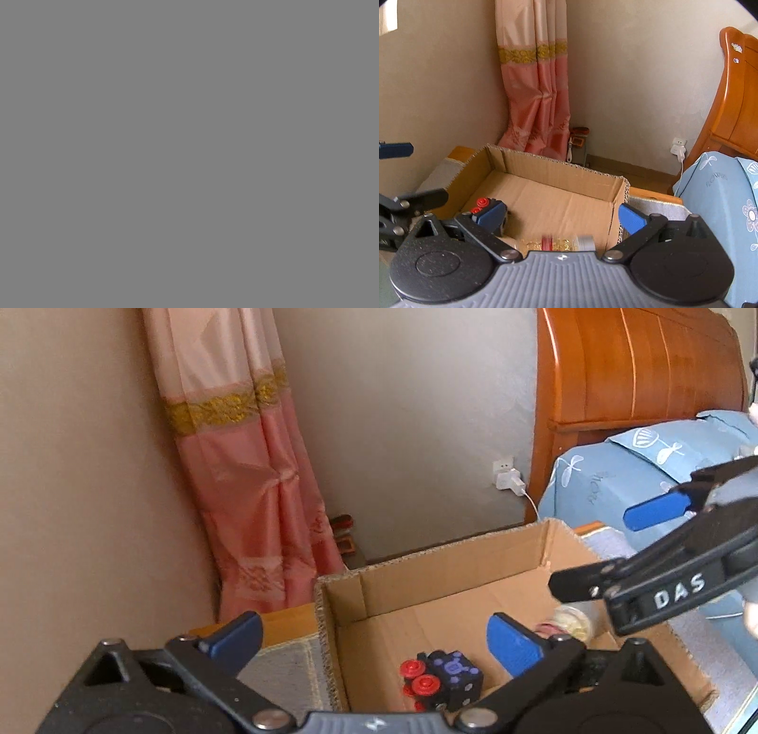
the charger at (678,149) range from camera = 32 in.
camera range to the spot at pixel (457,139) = 19 in.
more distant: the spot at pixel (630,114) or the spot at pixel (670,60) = The spot at pixel (630,114).
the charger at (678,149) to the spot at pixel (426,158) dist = 43 in.
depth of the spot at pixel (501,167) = 12 in.
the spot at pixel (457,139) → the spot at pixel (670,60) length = 35 in.
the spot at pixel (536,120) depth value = 25 in.
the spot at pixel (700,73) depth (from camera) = 22 in.
